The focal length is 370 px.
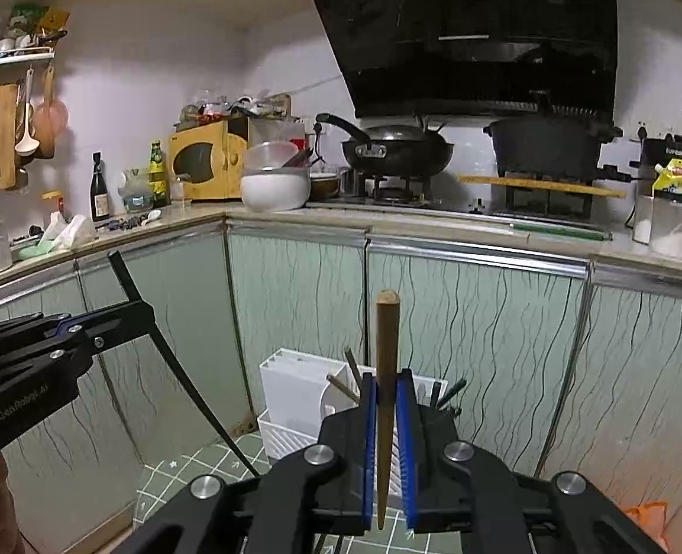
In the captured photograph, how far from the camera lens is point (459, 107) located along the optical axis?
1063mm

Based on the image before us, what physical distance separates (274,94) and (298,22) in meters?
0.363

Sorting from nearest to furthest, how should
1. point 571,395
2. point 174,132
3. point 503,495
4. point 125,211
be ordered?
point 503,495 < point 571,395 < point 125,211 < point 174,132

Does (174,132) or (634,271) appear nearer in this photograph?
(634,271)

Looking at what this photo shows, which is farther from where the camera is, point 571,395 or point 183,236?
point 183,236

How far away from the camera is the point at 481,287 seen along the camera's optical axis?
647mm

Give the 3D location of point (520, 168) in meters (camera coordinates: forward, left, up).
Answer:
(0.760, -0.417, 0.265)

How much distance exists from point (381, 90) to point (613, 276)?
97.7 cm

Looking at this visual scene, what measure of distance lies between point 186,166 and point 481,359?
3.987 ft

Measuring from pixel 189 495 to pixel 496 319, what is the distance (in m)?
0.668

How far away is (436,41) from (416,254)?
0.707 meters

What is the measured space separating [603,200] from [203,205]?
4.308 feet

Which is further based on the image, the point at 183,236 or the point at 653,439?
the point at 183,236

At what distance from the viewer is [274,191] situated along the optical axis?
0.880 meters

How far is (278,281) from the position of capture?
36.67 inches

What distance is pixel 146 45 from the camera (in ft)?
3.647

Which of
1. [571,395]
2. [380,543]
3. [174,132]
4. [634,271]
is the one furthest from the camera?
[174,132]

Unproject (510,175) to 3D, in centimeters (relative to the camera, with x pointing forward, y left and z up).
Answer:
(84.4, -43.2, 26.9)

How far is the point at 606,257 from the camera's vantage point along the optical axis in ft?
1.628

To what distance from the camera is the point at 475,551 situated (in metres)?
0.047

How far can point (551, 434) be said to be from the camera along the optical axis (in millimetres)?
614

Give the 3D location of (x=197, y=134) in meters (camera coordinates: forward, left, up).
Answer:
(1.218, 0.545, 0.534)

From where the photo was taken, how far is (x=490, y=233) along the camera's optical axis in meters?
0.614
